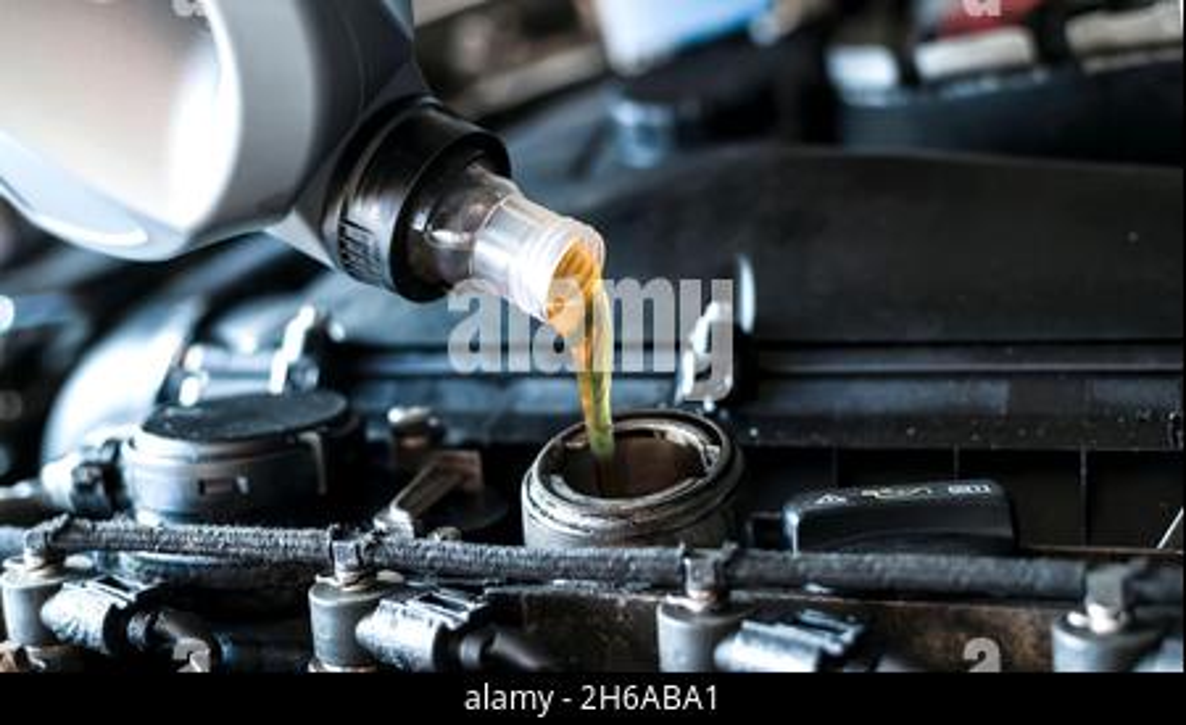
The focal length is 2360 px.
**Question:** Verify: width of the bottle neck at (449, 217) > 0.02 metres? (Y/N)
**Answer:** Y

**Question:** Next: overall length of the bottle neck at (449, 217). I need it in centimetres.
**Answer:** 6.8 centimetres

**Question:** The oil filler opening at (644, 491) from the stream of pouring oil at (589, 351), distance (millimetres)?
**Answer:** 40 millimetres

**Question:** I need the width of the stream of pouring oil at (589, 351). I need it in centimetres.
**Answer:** 1.0 centimetres

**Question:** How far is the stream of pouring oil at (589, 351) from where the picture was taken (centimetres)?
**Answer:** 62.5 centimetres

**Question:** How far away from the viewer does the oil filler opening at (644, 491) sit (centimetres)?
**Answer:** 62.6 centimetres

